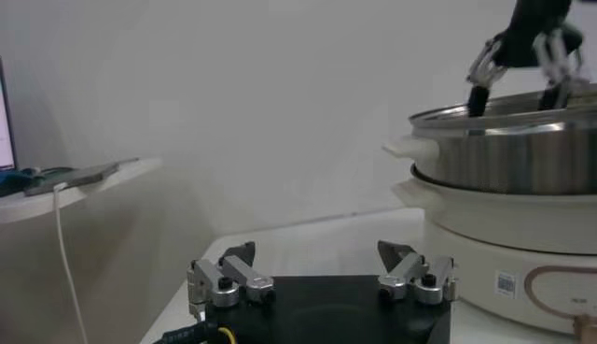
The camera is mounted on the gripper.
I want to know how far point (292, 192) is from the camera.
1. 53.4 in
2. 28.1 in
2. 28.1 in
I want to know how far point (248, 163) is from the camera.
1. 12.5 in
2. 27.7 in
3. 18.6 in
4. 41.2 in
2. 27.7 in
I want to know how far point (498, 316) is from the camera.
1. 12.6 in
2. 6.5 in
1. 12.6 in
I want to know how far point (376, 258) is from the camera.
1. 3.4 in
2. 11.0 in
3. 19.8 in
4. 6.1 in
3. 19.8 in
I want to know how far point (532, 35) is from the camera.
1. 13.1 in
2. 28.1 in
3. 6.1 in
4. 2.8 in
1. 13.1 in
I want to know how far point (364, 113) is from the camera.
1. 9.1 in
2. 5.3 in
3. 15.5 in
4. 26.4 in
4. 26.4 in
